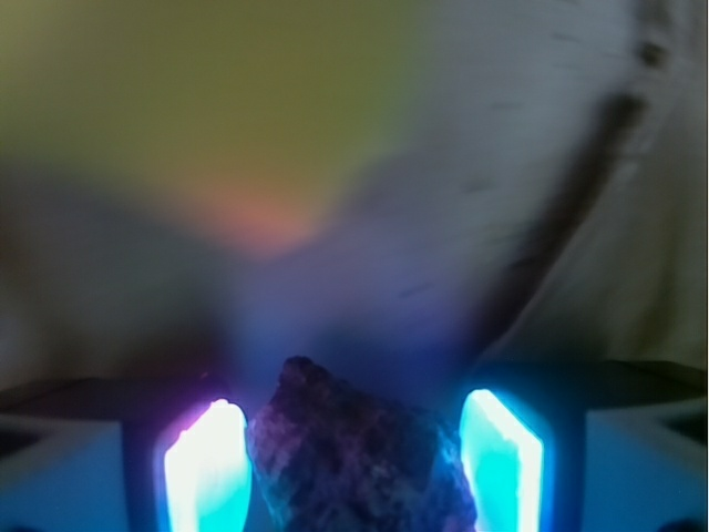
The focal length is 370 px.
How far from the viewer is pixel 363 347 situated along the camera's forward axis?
84 millimetres

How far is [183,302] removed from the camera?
75mm

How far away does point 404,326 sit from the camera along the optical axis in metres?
0.083

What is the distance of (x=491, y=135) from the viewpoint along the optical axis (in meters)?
0.067

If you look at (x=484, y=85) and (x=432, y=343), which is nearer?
(x=484, y=85)

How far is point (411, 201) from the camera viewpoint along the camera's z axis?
0.072m

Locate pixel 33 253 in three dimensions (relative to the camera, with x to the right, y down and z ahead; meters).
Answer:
(-0.059, -0.003, 0.067)

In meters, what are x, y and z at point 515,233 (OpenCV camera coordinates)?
(0.036, -0.008, 0.074)

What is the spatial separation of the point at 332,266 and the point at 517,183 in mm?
40

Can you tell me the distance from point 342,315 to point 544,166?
0.050 metres

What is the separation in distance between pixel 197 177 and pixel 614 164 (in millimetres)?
78

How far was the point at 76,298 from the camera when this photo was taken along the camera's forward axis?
72mm

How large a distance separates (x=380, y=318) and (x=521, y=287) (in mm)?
31

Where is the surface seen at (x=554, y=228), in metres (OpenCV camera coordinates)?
(0.044, -0.008, 0.073)

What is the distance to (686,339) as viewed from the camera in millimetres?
77

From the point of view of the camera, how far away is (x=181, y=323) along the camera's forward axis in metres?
0.076

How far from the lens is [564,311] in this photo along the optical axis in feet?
0.258

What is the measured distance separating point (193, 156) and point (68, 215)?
0.088 ft

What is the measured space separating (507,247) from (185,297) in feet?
0.222
